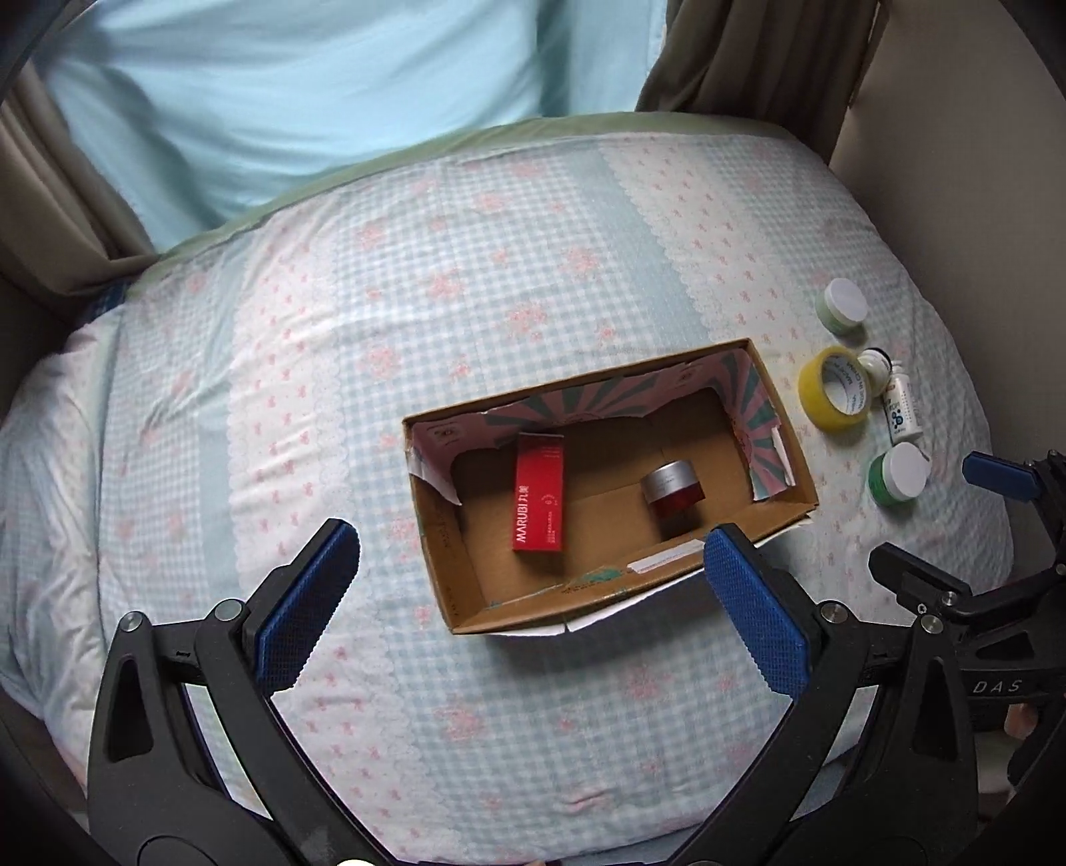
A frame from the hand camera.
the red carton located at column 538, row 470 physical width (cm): 4.1
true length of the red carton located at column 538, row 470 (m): 0.103
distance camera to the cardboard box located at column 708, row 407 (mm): 412
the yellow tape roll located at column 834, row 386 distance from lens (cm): 41.8
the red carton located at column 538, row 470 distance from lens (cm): 35.5
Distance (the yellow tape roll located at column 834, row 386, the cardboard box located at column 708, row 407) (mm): 196
